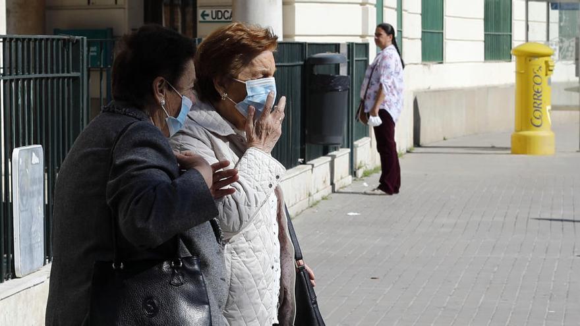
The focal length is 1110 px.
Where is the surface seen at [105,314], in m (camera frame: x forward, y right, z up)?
(2.86, -0.48, -0.39)

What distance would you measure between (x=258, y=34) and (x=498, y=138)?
54.9 ft

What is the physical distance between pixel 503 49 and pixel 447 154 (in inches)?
244

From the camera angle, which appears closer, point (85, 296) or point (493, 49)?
point (85, 296)

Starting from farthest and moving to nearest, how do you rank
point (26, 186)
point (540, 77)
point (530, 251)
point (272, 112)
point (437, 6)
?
point (437, 6) > point (540, 77) > point (530, 251) > point (26, 186) > point (272, 112)

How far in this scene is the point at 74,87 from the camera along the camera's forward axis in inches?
248

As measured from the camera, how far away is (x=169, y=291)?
2.89m

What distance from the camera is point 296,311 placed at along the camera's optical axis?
12.8 feet

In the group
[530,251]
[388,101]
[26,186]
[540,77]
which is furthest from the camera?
[540,77]

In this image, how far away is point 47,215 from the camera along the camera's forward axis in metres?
6.05

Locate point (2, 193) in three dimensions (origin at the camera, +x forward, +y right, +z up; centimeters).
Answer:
(555, -144, -15)

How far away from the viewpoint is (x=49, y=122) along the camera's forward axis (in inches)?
237

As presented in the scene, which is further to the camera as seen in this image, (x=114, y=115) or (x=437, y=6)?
(x=437, y=6)

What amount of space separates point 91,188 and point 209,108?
2.74 ft

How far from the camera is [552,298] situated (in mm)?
7125

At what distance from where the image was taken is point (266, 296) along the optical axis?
355cm

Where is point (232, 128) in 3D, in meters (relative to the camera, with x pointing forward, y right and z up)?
(3.75, -0.19, 0.12)

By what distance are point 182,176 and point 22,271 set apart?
300 centimetres

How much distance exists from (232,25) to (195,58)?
0.24 meters

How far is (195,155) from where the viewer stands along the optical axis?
10.5 ft

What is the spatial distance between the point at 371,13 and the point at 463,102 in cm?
577

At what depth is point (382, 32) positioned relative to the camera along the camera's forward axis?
1172cm

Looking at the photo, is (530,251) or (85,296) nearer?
(85,296)
